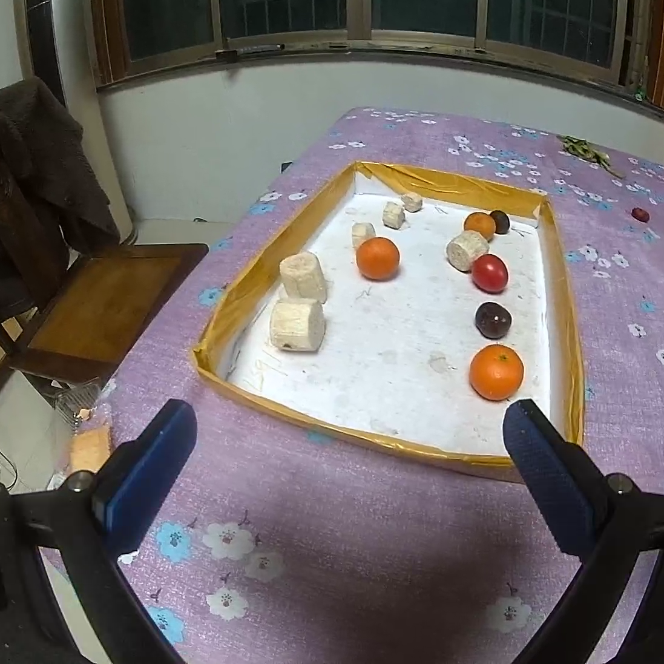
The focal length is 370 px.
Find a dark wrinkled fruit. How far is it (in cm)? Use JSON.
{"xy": [493, 321], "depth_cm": 24.5}
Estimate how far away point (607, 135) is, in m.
1.12
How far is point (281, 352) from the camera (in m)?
0.25
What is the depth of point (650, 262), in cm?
32.6
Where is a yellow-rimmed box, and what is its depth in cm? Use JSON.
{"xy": [402, 400], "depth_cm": 21.8}
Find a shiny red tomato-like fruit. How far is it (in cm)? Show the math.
Position in the image: (490, 274)
Edge pixels: (481, 256), (498, 292)
Apparent size = √((498 - 481)² + (292 - 256)²) = 40 px
Real size ≈ 3.2 cm
Depth = focal length · real size / apparent size = 370 · 3.2 / 40 = 29.6 cm
